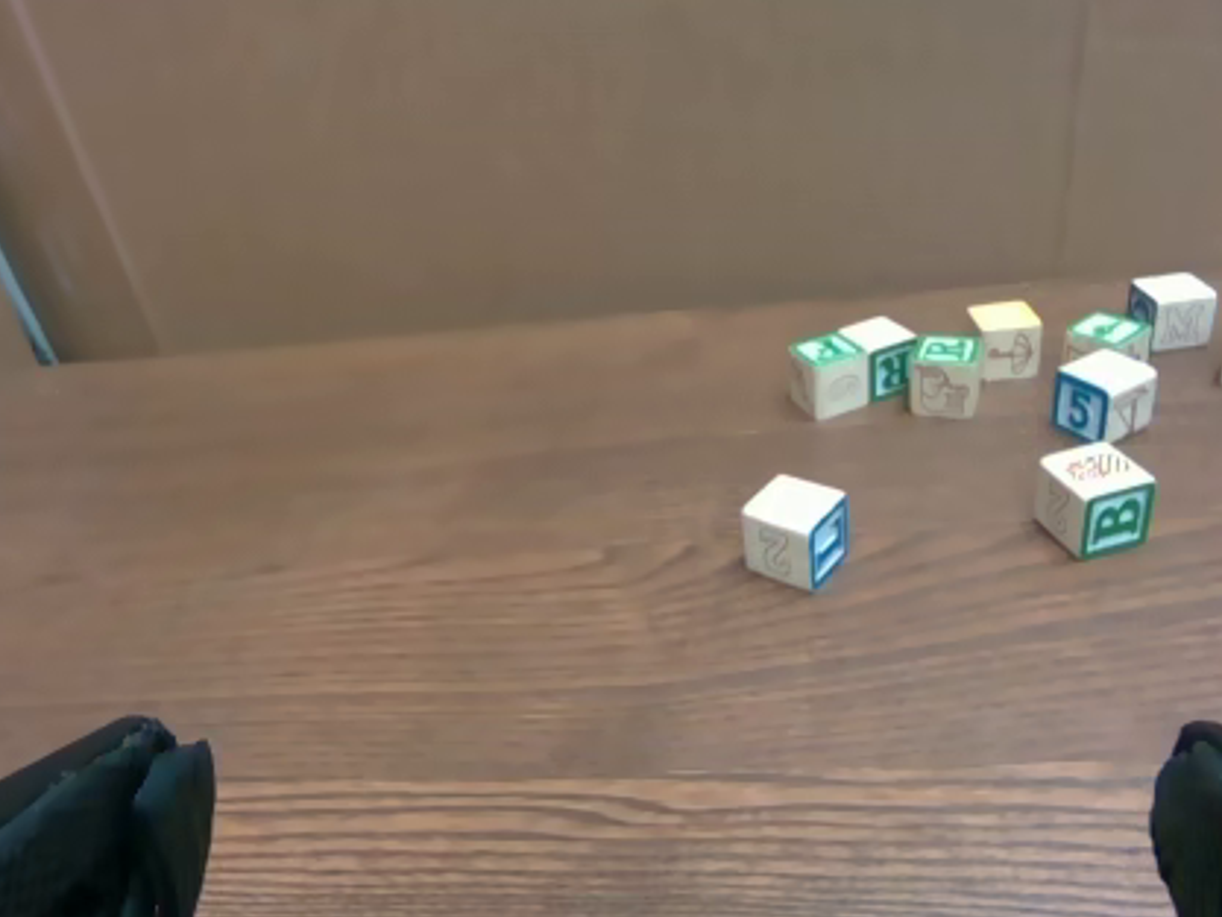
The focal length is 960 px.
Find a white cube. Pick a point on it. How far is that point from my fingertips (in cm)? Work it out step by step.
Where the fingertips would meet: pixel (638, 775), depth ≈ 9.5 cm
White cube: pixel (1167, 300), depth ≈ 48.2 cm
Ahead = object depth - fingertip depth = 48.2 - 9.5 = 38.7 cm
Right of the fingertips ≈ 26.6 cm
Down from the fingertips ≈ -10.4 cm
Straight-line distance = √(ahead² + right² + down²) = √(38.7² + 26.6² + (-10.4)²) = 48.1 cm
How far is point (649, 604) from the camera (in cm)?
37.7
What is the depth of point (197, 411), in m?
0.59
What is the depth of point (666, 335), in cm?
59.9
